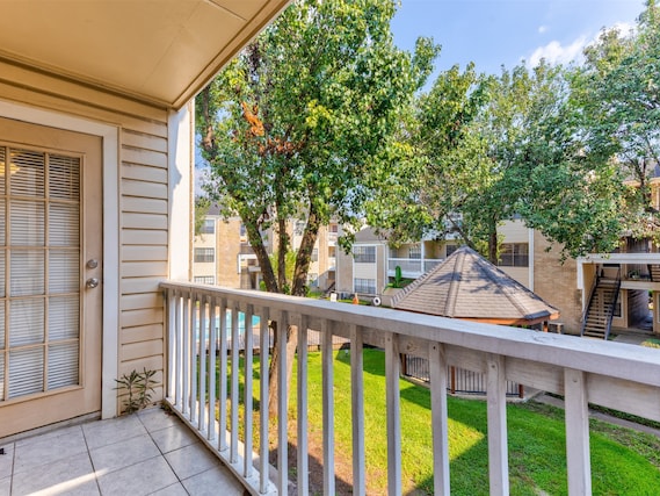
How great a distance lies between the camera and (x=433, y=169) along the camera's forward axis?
7.54m

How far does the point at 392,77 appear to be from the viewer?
3806mm

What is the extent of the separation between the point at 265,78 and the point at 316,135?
1.34 metres

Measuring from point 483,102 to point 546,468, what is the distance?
19.2ft

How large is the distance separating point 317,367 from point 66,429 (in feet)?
18.0

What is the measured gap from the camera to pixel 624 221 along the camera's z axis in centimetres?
693

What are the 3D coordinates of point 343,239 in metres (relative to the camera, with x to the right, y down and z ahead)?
(0.19, -0.11, 4.44)

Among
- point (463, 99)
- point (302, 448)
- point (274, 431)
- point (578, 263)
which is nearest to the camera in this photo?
point (302, 448)

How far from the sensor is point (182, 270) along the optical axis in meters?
2.66

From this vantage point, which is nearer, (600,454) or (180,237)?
(180,237)

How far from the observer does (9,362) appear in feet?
6.41

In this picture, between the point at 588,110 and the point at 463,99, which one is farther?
the point at 588,110

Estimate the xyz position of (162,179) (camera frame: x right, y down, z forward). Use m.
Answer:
(-1.33, -0.55, 2.58)

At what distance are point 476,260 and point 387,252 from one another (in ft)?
36.0

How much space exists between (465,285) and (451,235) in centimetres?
545

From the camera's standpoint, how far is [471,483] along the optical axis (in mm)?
3387

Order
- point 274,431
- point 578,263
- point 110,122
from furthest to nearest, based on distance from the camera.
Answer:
point 578,263 > point 274,431 > point 110,122

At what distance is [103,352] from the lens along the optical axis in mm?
2246

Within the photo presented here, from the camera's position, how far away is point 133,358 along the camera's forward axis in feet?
7.77

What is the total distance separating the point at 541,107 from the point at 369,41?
7463 mm

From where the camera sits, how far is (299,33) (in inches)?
151

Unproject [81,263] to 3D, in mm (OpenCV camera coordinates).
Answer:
(-1688, 103, 2199)

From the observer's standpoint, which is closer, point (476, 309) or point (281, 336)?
point (281, 336)
